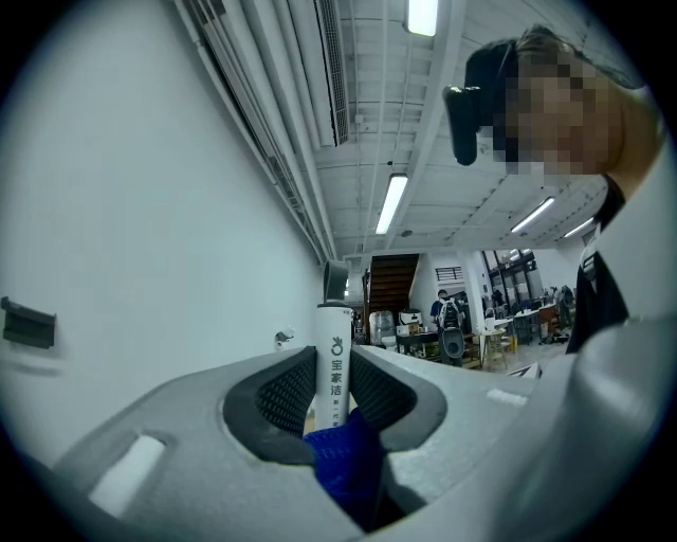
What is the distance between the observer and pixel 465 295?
10.929 feet

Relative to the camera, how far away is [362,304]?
182.09 inches

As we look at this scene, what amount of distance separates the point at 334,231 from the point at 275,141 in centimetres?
214.1

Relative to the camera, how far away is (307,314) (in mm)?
2774

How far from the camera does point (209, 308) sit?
0.787 m

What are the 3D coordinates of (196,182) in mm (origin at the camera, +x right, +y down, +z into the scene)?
(-786, -491, 681)

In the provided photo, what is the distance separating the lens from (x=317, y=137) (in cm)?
117.4

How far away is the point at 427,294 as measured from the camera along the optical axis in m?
3.632

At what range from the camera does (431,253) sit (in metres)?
3.609

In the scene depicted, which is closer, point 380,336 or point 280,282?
point 280,282

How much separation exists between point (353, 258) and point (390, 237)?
111.5 centimetres

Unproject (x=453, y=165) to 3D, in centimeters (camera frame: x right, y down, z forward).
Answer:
(157.7, -135.4, 159.9)

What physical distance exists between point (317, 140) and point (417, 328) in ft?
13.536

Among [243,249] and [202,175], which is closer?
[202,175]

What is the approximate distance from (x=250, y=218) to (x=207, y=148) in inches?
25.54

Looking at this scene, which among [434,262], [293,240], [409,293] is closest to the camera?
[293,240]

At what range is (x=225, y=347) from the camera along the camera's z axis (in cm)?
85.4
